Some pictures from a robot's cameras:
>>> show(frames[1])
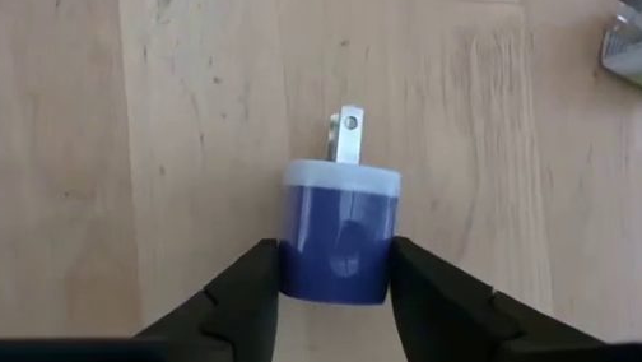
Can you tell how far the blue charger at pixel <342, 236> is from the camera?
about 9.6 centimeters
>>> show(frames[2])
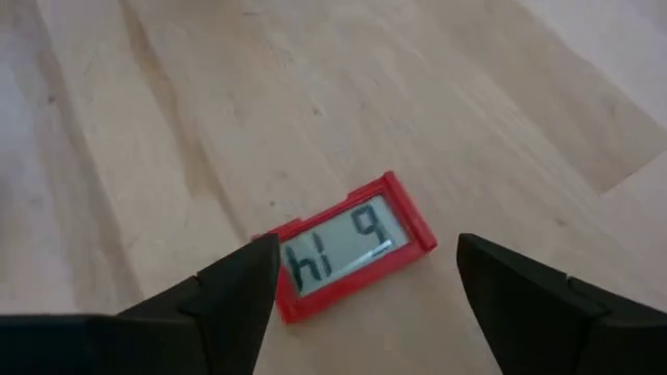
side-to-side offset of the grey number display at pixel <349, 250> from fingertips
left: 0.5 centimeters
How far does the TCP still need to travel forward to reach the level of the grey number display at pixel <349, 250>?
about 1.5 centimeters
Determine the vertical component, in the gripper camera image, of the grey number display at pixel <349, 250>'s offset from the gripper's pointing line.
down: 1.1 centimeters
